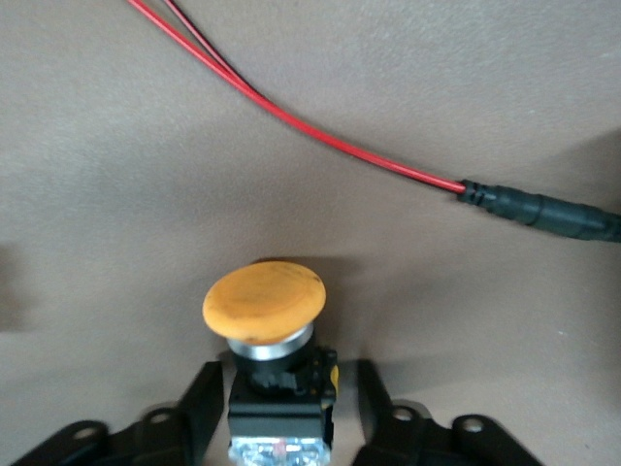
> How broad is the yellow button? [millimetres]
36
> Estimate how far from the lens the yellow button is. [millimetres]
113
